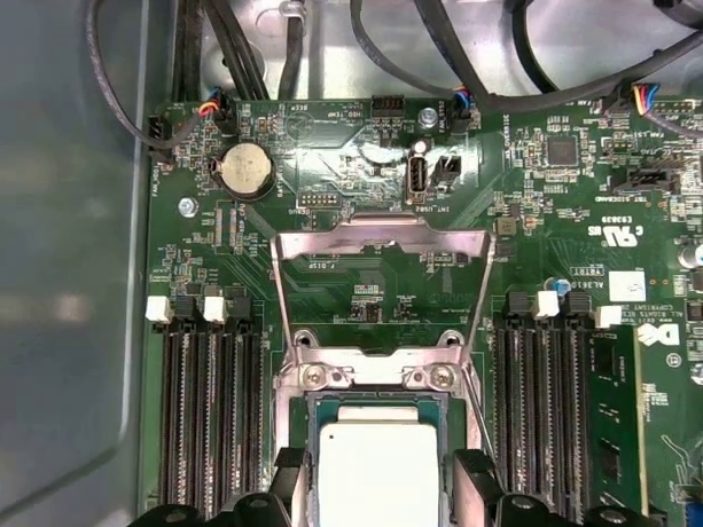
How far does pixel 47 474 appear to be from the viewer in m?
0.12

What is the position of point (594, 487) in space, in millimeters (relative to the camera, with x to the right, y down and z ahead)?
(85, 79, 157)

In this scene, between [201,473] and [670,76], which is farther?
[670,76]

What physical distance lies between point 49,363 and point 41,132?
0.07 metres

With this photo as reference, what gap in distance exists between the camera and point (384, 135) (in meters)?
0.18

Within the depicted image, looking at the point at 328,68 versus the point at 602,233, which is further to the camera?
the point at 328,68

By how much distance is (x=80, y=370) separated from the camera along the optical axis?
0.14 metres

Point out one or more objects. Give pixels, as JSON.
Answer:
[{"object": "cpu cover", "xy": [380, 234]}]

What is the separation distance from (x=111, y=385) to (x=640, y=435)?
0.564 ft

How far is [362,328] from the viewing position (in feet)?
0.56

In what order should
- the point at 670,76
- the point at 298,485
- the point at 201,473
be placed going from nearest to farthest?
the point at 298,485 < the point at 201,473 < the point at 670,76

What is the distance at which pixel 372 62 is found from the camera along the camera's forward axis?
199 millimetres

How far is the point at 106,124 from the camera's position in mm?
156

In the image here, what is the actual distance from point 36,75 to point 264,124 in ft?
0.26

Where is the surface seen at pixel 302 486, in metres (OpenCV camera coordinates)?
(-0.014, 0.063, 0.127)

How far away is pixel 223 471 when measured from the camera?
16.5 centimetres

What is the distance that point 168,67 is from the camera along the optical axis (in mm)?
197

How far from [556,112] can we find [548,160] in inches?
0.80
